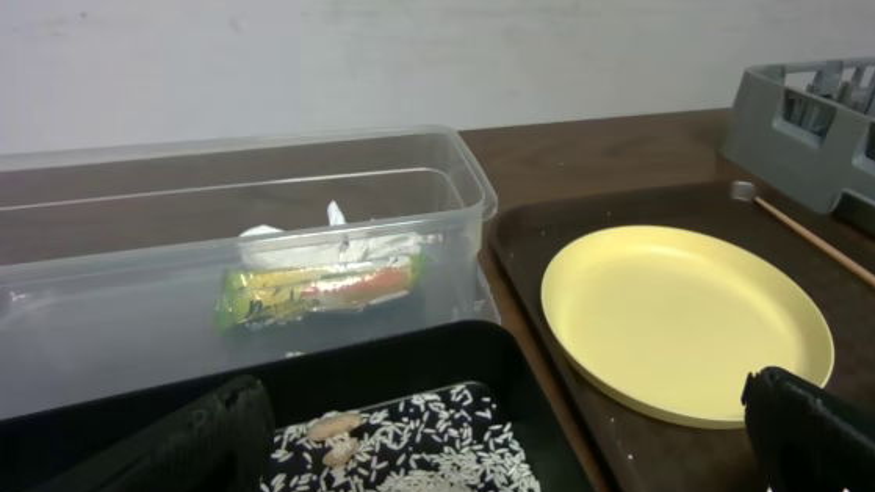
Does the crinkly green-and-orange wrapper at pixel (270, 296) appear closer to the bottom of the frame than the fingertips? no
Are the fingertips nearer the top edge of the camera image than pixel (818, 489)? yes
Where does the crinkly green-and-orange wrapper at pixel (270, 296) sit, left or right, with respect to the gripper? left
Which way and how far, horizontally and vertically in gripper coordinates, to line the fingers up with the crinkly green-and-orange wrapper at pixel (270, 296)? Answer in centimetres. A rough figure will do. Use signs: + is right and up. -12, -8
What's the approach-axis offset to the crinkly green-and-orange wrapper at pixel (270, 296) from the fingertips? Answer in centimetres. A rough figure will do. 14
